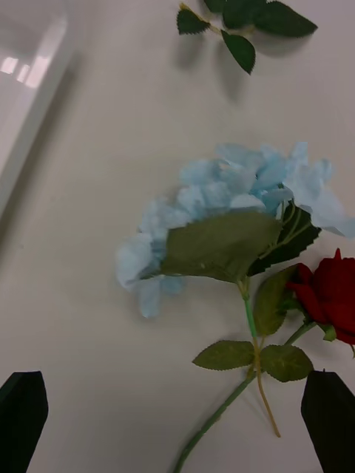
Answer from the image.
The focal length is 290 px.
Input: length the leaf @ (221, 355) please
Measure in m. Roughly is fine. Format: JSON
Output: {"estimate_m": 0.05}
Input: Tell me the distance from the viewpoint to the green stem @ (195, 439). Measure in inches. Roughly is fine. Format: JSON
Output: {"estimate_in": 11}
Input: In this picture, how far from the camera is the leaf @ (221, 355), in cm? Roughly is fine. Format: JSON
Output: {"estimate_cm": 28}
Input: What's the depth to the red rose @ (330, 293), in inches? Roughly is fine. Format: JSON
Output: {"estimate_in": 10}
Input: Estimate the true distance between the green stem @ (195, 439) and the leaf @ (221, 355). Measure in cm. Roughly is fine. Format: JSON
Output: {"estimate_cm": 9}
